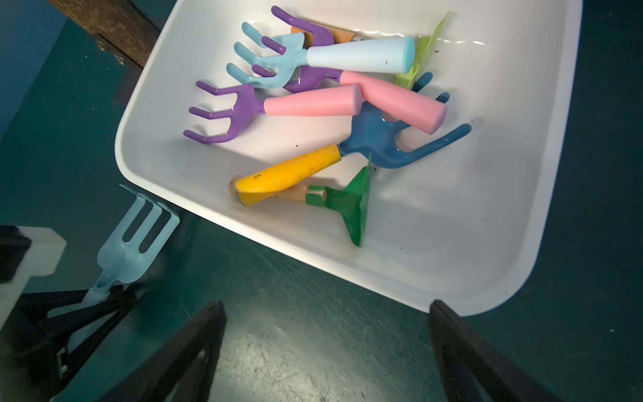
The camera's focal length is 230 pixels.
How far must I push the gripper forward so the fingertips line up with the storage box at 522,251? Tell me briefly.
The approach-axis offset between the TCP and the storage box at 522,251 is 0.038 m.

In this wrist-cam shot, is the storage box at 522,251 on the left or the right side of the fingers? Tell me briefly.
Relative to the gripper, the storage box at 522,251 is on the right.

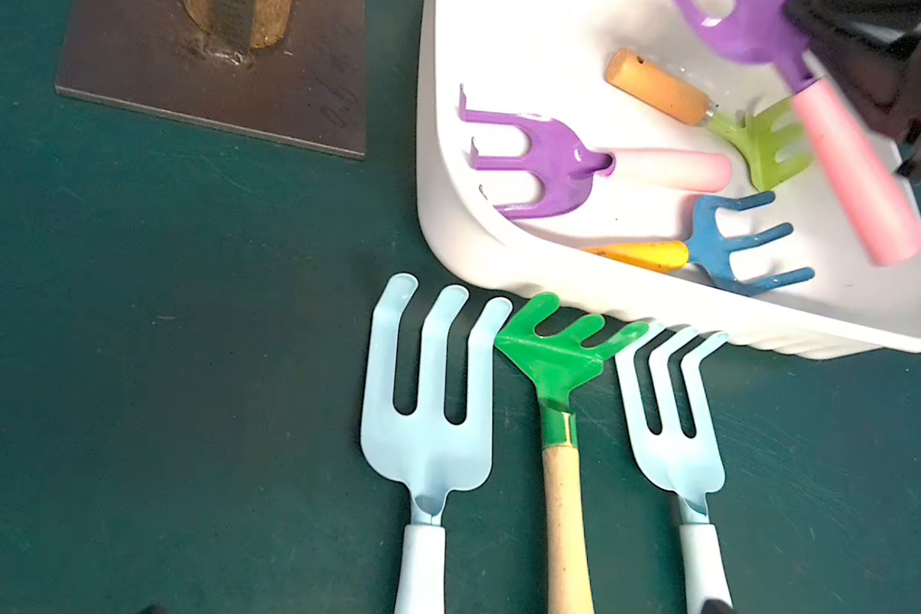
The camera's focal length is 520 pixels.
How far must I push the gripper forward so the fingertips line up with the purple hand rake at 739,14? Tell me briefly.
The approach-axis offset between the TCP and the purple hand rake at 739,14 is 0.252 m.

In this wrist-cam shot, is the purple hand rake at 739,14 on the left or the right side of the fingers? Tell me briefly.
Relative to the gripper, the purple hand rake at 739,14 is on the right.

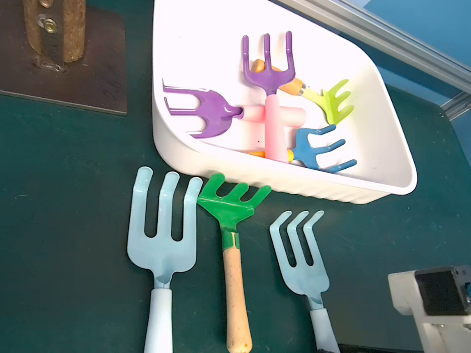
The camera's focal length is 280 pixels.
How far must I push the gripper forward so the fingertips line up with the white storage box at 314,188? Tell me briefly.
The approach-axis offset between the TCP and the white storage box at 314,188 is 0.231 m.

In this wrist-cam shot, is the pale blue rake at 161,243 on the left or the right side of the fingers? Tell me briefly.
Relative to the gripper, the pale blue rake at 161,243 is on the left.

